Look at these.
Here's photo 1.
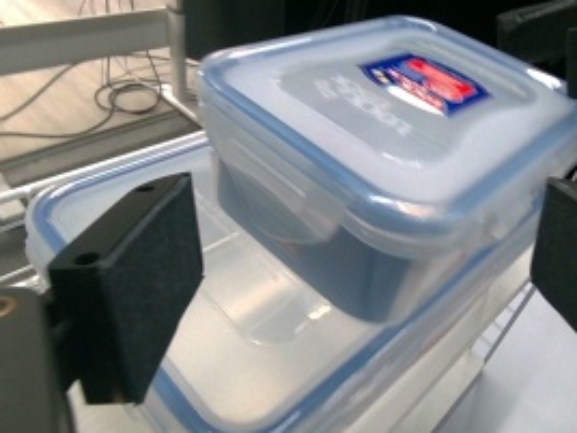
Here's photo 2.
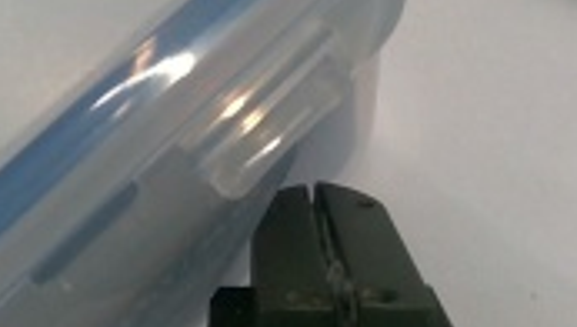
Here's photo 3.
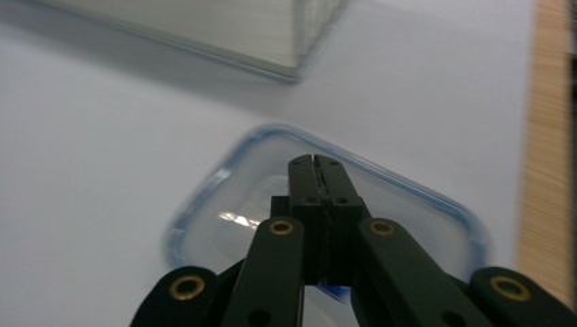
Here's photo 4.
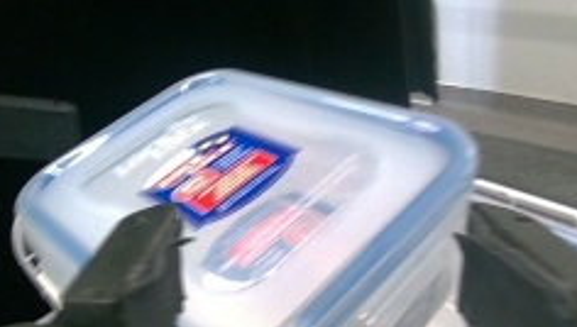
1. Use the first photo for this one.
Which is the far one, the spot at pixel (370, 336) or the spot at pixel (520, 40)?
The spot at pixel (520, 40)
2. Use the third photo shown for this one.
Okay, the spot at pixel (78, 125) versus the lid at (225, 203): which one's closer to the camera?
The lid at (225, 203)
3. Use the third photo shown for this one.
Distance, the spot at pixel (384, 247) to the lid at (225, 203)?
About 14.6 cm
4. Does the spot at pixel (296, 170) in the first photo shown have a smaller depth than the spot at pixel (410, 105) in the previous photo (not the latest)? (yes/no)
Yes
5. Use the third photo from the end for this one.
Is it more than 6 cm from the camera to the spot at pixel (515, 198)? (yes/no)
Yes
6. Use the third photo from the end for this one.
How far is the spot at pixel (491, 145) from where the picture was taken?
About 14.3 cm
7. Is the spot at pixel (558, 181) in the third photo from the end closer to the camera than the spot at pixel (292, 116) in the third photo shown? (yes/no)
Yes
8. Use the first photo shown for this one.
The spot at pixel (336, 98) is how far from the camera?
About 13.9 cm
